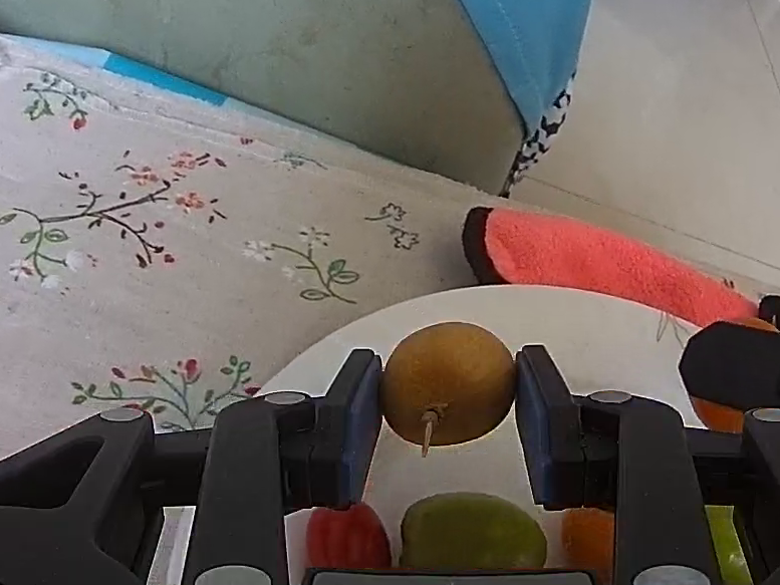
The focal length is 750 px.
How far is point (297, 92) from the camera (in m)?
0.307
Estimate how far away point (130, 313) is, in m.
0.215
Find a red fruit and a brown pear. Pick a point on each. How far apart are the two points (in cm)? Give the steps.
Red fruit: at (349, 537), depth ≈ 16.0 cm
Brown pear: at (447, 398), depth ≈ 14.1 cm
Gap in the image plane ≈ 4.7 cm
Depth gap = 16.0 - 14.1 = 1.9 cm
Distance = sqrt(gap in the image plane^2 + depth gap^2) = sqrt(4.7^2 + 1.9^2) = 5.1 cm
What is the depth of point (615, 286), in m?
0.251
